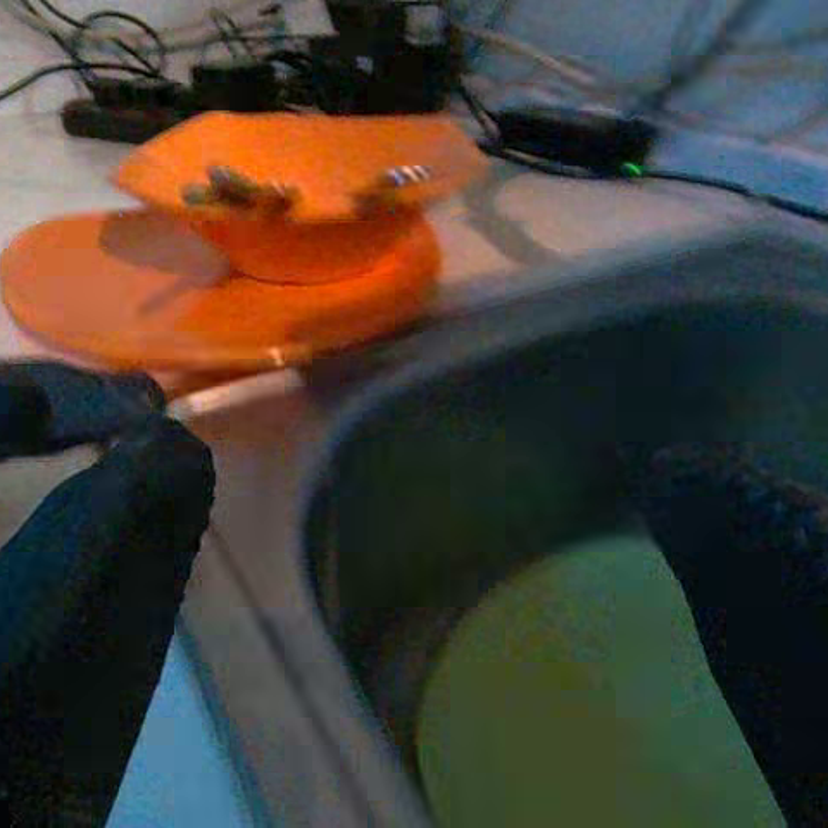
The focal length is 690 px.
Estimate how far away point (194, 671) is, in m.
0.19
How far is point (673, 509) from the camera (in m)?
0.09
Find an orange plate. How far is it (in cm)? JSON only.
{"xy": [125, 288], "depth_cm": 37.8}
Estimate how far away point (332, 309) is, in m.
0.35
